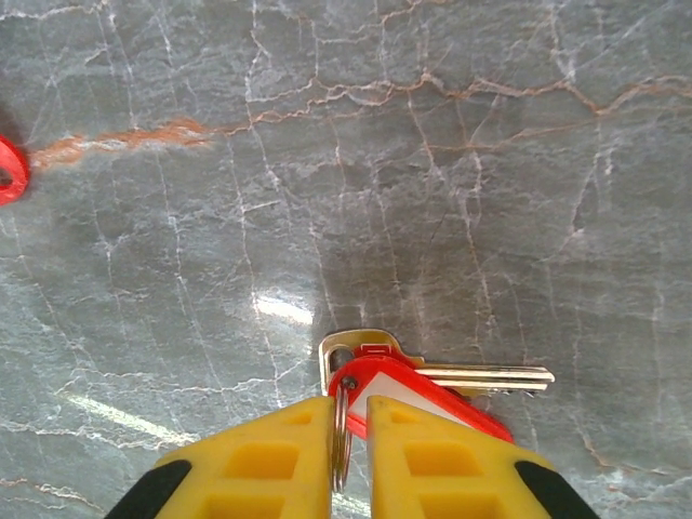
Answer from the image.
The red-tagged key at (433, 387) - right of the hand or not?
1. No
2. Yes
2
